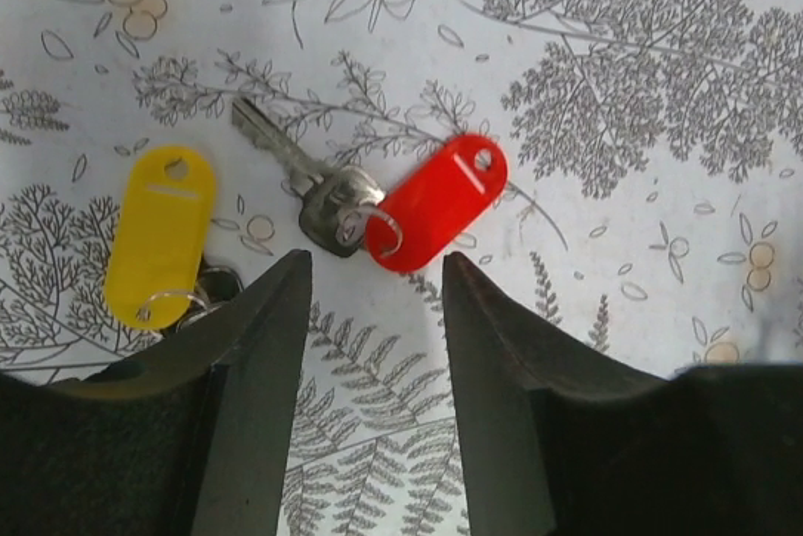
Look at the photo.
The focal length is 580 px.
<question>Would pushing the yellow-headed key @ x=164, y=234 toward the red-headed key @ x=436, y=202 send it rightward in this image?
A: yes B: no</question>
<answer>A: yes</answer>
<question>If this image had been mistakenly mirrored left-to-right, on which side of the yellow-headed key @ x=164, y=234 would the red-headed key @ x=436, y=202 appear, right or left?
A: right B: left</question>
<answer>B: left</answer>
